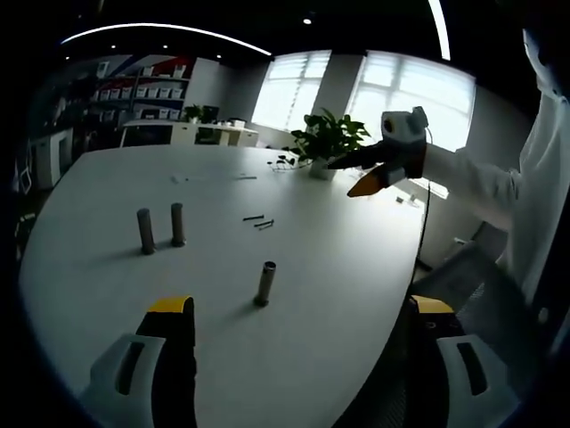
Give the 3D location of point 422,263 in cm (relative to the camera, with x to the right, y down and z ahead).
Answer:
(165.9, 60.7, 204.3)

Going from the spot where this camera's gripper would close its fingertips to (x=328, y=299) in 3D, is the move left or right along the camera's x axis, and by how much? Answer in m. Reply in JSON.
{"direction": "right", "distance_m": 0.041}

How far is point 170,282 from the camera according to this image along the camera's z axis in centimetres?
18.9

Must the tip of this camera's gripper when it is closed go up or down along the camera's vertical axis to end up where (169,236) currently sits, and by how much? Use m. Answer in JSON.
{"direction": "up", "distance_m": 0.027}

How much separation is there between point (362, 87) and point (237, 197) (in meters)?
2.825

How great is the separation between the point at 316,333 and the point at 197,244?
0.218 metres

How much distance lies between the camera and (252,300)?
0.214m

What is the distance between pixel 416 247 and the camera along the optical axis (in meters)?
0.521

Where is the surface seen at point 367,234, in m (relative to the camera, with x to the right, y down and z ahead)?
(0.195, 0.046, 0.496)

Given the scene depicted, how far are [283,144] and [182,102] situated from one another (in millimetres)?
3271

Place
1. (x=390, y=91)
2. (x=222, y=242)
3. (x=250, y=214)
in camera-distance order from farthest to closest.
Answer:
1. (x=390, y=91)
2. (x=250, y=214)
3. (x=222, y=242)

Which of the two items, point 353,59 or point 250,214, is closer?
point 250,214

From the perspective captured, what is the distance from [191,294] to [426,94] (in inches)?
114.48

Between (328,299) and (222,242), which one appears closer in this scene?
(328,299)

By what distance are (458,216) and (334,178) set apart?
72.70 inches

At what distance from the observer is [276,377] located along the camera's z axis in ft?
0.437

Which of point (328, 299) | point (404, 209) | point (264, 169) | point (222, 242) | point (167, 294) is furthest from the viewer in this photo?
point (404, 209)

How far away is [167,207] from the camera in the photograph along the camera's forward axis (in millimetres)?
326

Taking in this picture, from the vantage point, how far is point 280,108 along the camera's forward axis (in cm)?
340.0

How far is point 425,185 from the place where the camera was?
6.334 ft

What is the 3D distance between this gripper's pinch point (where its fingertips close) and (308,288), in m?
0.154

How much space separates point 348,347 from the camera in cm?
18.3

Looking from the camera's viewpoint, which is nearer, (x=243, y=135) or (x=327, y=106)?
(x=327, y=106)

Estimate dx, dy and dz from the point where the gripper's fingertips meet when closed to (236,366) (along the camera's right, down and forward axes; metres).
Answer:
(-0.062, 0.085, 0.016)

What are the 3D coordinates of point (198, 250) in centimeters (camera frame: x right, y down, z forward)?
(-15.1, 5.0, 25.8)

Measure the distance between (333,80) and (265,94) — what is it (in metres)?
1.862

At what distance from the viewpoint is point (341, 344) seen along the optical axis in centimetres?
18.6
